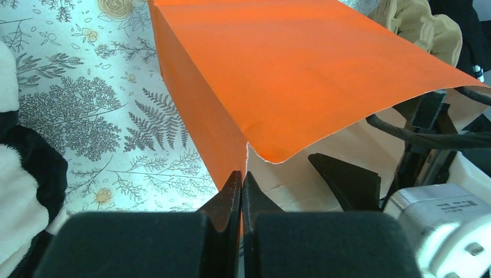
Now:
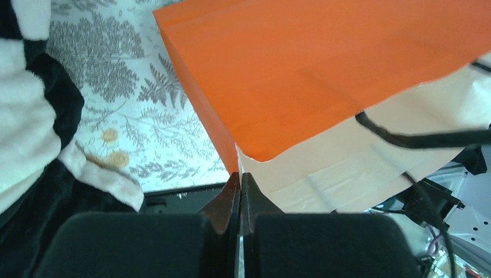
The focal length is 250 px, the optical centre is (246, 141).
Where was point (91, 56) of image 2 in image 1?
[68, 119]
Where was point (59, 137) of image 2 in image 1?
[45, 207]
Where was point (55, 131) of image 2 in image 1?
[39, 201]
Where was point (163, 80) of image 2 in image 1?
[146, 124]
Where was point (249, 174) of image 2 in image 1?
on the gripper
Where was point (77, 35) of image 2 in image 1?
[50, 102]
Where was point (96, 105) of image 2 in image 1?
[83, 167]
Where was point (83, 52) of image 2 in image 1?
[59, 117]
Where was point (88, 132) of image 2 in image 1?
[79, 198]
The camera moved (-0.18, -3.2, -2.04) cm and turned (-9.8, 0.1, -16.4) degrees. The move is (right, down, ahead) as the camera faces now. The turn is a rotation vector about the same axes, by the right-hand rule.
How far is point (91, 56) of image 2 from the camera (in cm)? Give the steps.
In image 1: (68, 119)
Lens distortion: small
With the camera's turn undone = (68, 119) rotated by (9.8, -0.1, 16.4) degrees = (79, 23)
Shift in y = 23 - 56 = -33 px
Pixels from centre = 23 - 141 = -118 px
Depth = (focal length * move down - pixels from centre * move ahead) / shift = (250 * (-3.2) - (-118) * (-2.04)) / (-33) = (-800 - 240.72) / (-33) = -1040.72 / (-33) = 31.5 cm
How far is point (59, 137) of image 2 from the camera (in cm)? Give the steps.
In image 1: (45, 207)
Lens distortion: small
With the camera's turn undone = (45, 207) rotated by (9.8, -0.1, 16.4) degrees = (42, 105)
Shift in y = 105 - 137 = -32 px
Pixels from centre = 105 - 141 = -36 px
Depth = (focal length * move down - pixels from centre * move ahead) / shift = (250 * (-3.2) - (-36) * (-2.04)) / (-32) = (-800 - 73.44) / (-32) = -873.44 / (-32) = 27.3 cm
